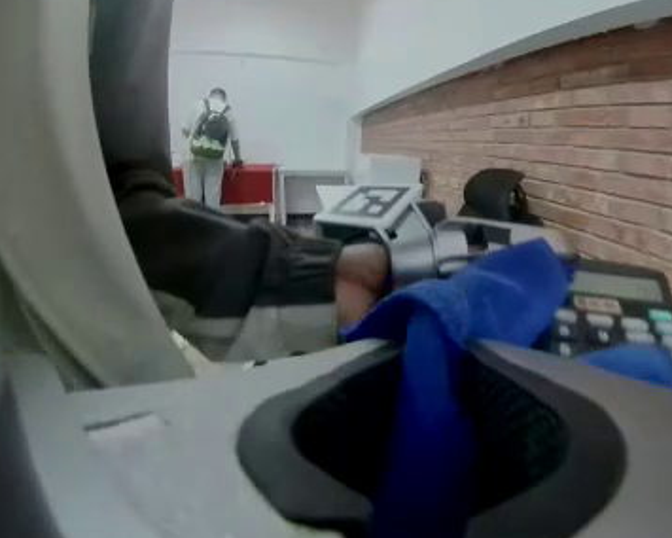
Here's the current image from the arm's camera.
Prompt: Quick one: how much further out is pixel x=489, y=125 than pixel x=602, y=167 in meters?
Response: ~0.43 m.

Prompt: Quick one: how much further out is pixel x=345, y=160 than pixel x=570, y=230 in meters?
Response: ~2.79 m.

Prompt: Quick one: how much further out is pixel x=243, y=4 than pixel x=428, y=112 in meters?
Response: ~1.37 m.

